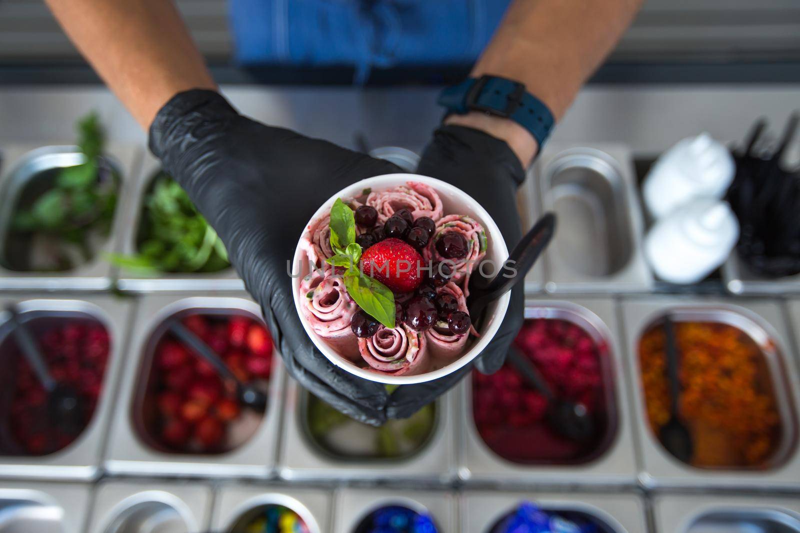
Question: What is the distance between the camera and the white paper cup at (450, 208), in mm?
Answer: Somewhere near 309 millimetres.

Question: Work out how far the white paper cup at (450, 208) is from the stainless steel topping tray at (577, 473). I need it in mm.
Answer: My estimate is 274 millimetres.

Question: depth from camera for the black serving spoon at (674, 423)
I need it in mm.
Answer: About 500 millimetres from the camera.

